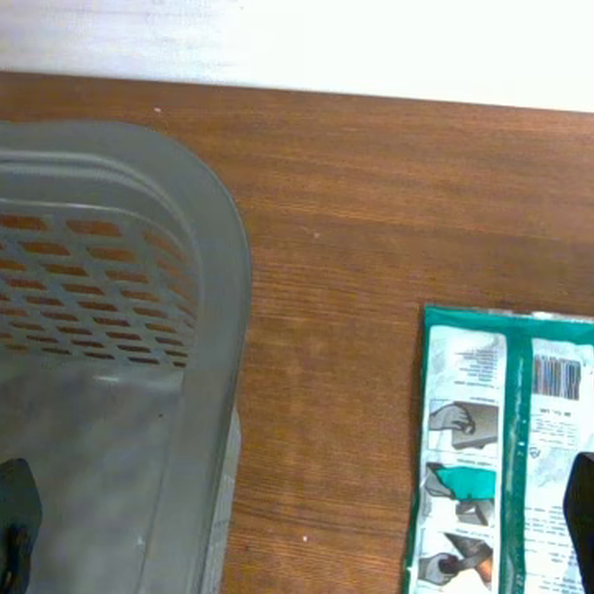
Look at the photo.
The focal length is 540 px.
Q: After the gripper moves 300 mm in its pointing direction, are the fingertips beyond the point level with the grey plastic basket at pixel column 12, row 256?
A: Yes.
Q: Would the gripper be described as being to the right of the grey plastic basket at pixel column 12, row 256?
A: Yes.
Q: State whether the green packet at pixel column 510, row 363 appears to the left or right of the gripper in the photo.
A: Right.
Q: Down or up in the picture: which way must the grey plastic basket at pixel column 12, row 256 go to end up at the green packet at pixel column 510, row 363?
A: Down.
